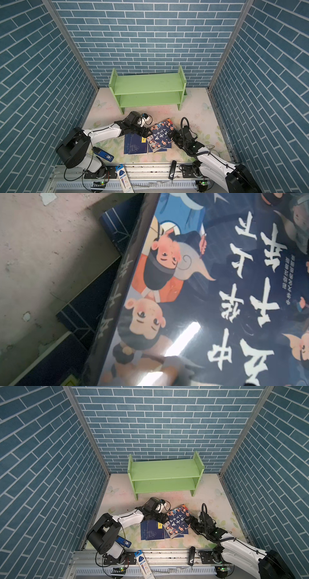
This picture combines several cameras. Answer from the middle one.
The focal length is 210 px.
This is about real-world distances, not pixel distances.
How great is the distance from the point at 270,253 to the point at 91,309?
0.140 metres

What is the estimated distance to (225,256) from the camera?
0.140m

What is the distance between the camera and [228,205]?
14.6cm

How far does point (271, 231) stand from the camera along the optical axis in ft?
0.551

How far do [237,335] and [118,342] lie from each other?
81mm

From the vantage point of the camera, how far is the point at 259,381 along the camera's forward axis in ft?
0.464

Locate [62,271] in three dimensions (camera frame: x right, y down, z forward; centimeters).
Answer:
(-5.9, -1.1, 13.3)

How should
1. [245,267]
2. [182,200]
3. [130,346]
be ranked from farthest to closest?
[245,267]
[182,200]
[130,346]

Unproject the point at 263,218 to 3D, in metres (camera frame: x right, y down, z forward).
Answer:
(0.087, -0.054, 0.165)

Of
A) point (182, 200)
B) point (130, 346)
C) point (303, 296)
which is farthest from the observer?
point (303, 296)

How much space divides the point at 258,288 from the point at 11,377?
0.167 metres

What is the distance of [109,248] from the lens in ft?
0.483

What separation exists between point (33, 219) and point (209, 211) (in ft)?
0.374

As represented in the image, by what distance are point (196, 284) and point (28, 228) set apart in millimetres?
108

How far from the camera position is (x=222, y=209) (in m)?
0.142

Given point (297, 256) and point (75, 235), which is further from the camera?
point (297, 256)

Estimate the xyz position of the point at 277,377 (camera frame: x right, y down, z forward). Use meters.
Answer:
(0.085, 0.056, 0.149)

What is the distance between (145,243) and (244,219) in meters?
0.088

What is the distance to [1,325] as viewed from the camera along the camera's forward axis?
118 millimetres

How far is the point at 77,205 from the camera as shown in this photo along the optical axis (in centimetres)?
13.8

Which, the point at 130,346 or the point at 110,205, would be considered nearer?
the point at 130,346

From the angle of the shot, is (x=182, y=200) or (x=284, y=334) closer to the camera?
(x=182, y=200)

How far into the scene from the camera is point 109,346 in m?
0.099
